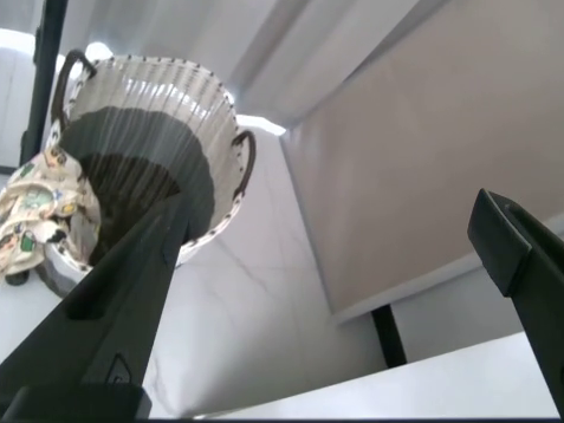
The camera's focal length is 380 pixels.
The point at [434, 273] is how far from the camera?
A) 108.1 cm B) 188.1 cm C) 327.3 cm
A
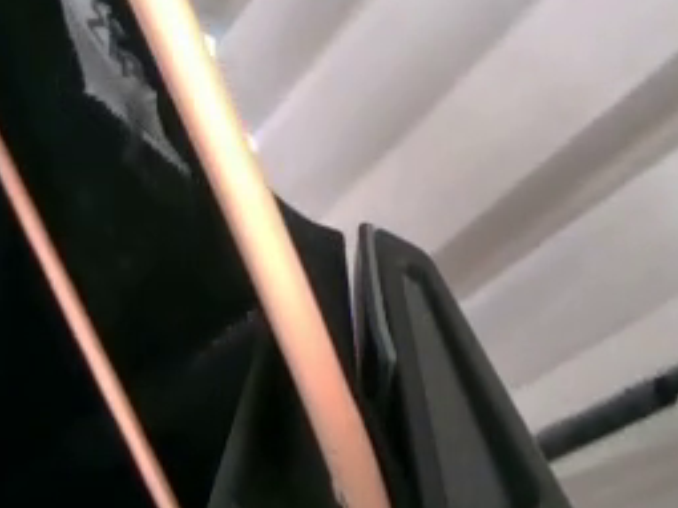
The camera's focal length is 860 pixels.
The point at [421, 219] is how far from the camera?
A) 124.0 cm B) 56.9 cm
A
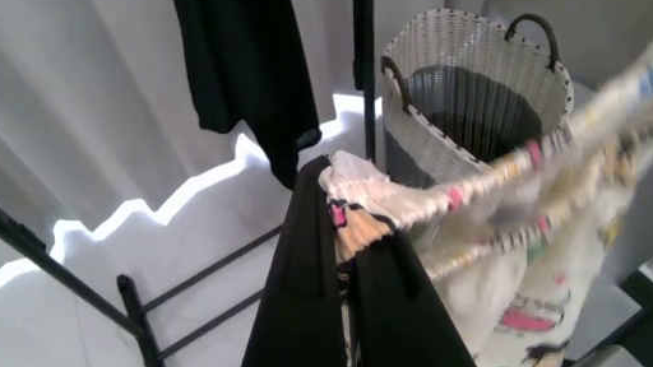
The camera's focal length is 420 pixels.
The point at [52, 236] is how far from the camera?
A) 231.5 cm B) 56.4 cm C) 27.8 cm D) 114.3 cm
D
